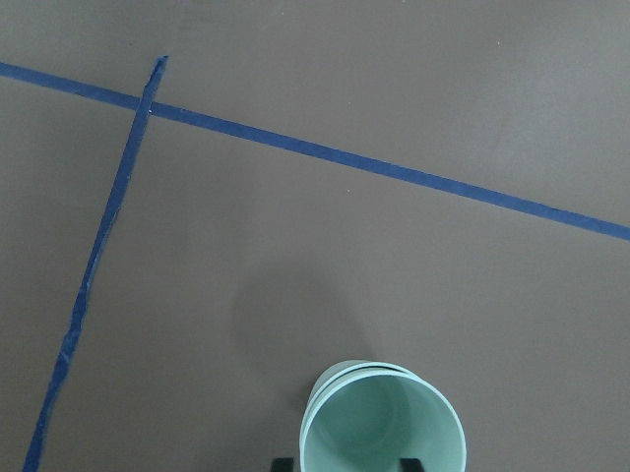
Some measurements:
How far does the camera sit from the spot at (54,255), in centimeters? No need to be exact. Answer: approximately 31 cm
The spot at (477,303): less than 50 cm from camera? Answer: yes
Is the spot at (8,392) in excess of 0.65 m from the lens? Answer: no
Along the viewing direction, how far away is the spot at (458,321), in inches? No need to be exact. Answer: approximately 13 in
